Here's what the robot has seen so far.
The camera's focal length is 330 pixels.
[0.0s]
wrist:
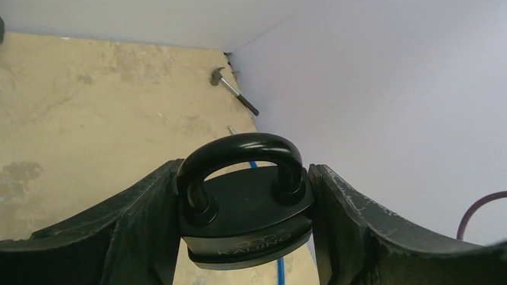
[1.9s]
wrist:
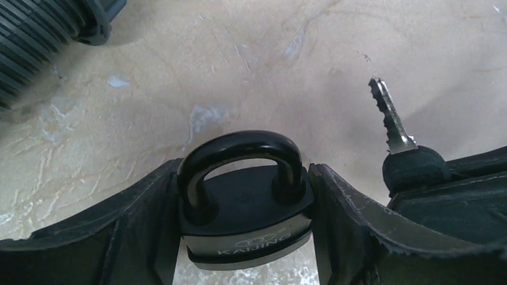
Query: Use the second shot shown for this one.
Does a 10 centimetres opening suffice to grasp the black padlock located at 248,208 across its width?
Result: yes
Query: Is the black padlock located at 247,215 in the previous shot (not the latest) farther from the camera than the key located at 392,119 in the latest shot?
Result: no
